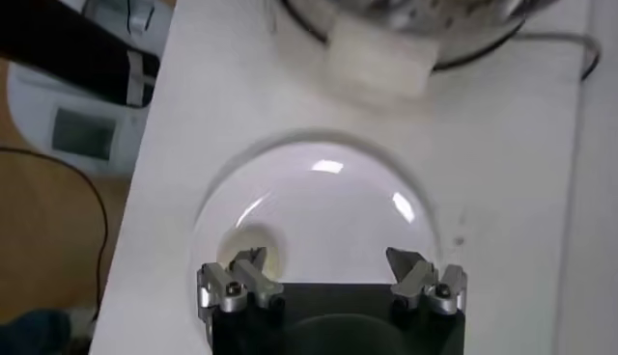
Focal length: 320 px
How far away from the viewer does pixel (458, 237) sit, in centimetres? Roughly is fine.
43 centimetres
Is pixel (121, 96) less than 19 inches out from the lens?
No
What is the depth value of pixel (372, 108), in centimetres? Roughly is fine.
44 centimetres
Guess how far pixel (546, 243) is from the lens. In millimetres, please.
435 millimetres
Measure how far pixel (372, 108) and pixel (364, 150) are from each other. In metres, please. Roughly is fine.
0.06 metres
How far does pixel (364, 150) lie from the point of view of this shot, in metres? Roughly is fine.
0.43 metres
